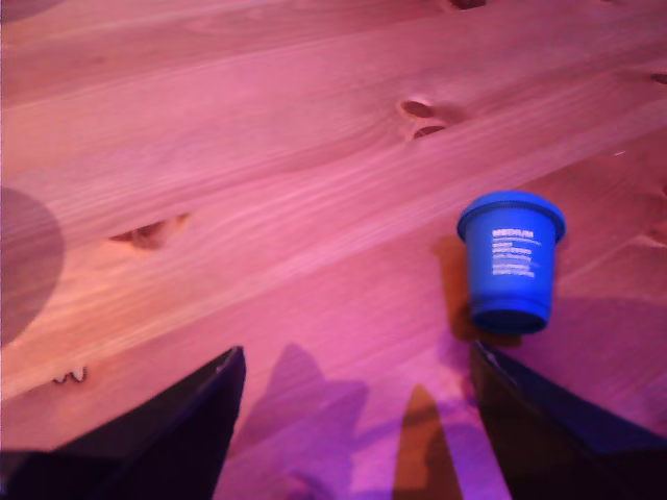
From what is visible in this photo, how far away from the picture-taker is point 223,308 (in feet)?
0.524

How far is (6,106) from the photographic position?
0.686 feet

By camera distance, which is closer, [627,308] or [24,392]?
[24,392]

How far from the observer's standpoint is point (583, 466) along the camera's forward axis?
0.075 m

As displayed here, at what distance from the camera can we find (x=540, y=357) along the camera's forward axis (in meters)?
0.160

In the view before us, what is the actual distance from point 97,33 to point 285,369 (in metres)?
0.214

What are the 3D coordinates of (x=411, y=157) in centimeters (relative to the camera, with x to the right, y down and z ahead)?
(3.4, -4.4, 21.6)

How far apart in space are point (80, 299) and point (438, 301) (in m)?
0.122

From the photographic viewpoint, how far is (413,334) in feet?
0.528

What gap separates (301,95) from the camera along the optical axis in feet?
0.775

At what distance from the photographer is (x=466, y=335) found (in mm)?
163

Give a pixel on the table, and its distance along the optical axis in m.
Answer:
[261,155], 0.207 m

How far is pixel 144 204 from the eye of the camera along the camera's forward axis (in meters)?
0.184

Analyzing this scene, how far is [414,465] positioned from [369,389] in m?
0.025

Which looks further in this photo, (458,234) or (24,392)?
(458,234)

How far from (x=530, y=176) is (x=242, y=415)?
162mm

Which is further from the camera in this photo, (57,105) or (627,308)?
(57,105)

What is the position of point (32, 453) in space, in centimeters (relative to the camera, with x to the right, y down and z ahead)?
(-3.6, 2.4, 5.6)
